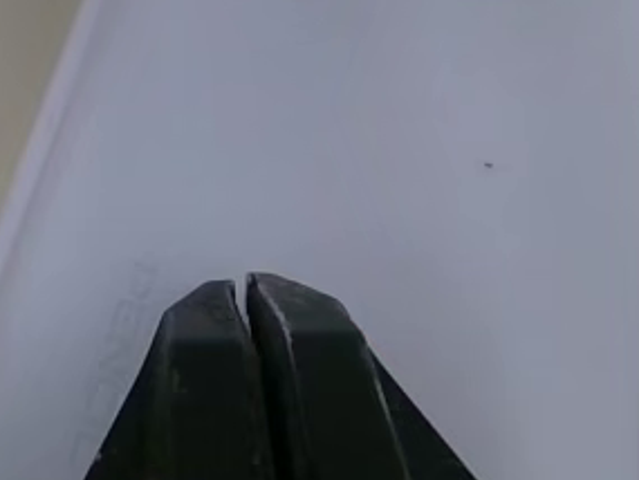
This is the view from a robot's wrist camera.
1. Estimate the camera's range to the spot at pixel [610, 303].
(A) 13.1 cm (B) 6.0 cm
(A) 13.1 cm
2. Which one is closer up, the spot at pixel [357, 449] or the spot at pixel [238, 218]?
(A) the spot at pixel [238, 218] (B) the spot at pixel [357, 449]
(B) the spot at pixel [357, 449]
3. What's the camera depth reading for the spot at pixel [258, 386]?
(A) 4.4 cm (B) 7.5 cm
(B) 7.5 cm
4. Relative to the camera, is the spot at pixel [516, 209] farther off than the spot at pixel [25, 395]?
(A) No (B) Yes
(B) Yes
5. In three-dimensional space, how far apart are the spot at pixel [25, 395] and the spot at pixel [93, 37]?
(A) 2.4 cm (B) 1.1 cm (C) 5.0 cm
(C) 5.0 cm
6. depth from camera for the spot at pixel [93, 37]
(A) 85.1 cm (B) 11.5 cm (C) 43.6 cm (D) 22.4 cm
(B) 11.5 cm
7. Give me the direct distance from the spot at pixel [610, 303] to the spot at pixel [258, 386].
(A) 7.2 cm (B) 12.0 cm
(A) 7.2 cm
